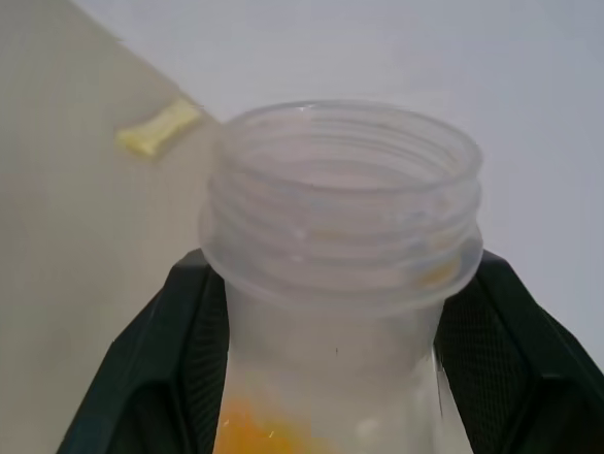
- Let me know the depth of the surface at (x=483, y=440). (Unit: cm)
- 7 centimeters.
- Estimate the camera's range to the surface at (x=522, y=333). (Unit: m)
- 0.06 meters.
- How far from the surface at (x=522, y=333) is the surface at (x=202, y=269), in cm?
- 5 centimeters.
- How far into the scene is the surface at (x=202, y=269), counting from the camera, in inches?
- 3 inches.
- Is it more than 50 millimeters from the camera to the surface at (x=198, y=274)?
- Yes.
